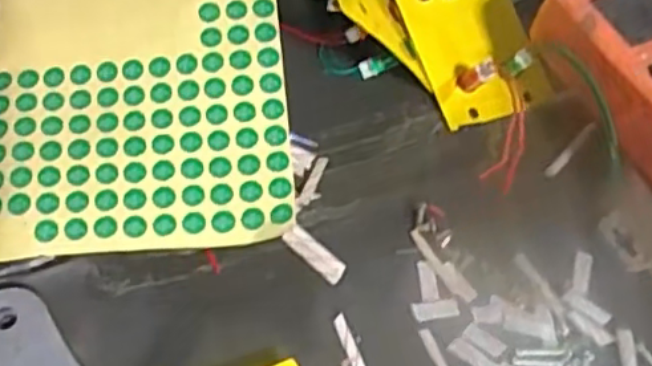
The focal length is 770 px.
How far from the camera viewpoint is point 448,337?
0.324 m

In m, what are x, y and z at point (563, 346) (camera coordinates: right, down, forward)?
(0.093, 0.065, 0.330)

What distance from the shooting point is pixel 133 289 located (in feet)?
1.010

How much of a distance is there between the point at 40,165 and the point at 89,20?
73 millimetres

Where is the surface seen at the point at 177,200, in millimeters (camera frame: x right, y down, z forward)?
(-62, 8, 316)

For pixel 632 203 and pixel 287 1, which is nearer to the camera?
pixel 632 203

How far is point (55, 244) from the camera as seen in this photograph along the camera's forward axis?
305 mm

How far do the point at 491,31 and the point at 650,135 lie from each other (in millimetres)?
107

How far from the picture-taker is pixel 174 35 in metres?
0.337

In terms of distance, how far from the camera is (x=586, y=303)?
13.43 inches

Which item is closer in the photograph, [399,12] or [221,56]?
[221,56]

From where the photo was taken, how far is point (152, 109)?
1.083 feet

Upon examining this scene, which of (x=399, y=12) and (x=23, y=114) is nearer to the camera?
(x=23, y=114)

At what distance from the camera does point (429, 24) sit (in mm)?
400

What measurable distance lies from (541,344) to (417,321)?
0.161 feet

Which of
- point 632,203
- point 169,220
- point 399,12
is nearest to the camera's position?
point 169,220

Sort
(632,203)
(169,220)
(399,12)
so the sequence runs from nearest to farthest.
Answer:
(169,220)
(632,203)
(399,12)

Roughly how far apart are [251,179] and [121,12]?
101 millimetres

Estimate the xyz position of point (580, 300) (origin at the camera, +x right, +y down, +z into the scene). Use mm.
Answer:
(104, 48, 341)

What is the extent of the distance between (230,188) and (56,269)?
0.079 meters

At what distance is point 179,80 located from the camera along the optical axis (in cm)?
33.3

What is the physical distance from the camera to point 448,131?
1.257ft

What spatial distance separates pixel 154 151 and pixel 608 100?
189 millimetres
